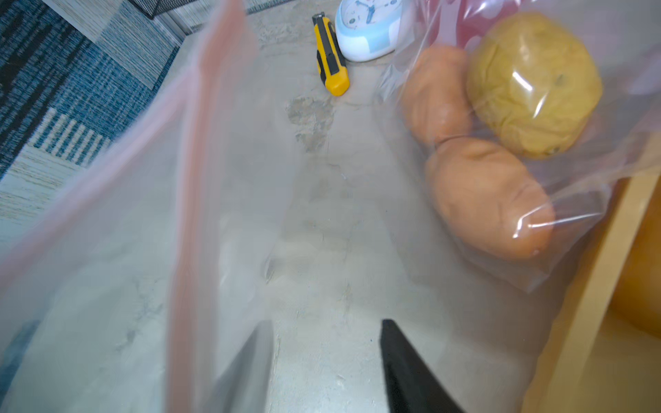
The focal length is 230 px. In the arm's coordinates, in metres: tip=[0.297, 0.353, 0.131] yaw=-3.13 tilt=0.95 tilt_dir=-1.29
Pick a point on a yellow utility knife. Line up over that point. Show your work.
Yellow utility knife: at (331, 64)
Spot straight below the gripper: (377, 330)
Offset right in the picture ~ -0.030 m
Offset up in the picture ~ 0.290 m
Picture right, in the arm's axes = (cos(yaw), sin(yaw)) = (cos(-3.13), sin(-3.13)) = (-1.000, -0.012)
Picture up, in the arm's axes = (-sin(yaw), cos(yaw)) = (0.012, -1.000)
Move = offset right * picture right + offset up * picture up = -0.030 * (-1.000, -0.012) + 0.290 * (0.012, -1.000) = (0.033, -0.290) m
Target = tip + move = (0.297, 0.353) + (0.033, -0.290) = (0.330, 0.063) m
Length of the move = sqrt(0.033**2 + (-0.290)**2) = 0.292 m
Already lined up (within 0.02 m)? 0.292 >= 0.02, so no
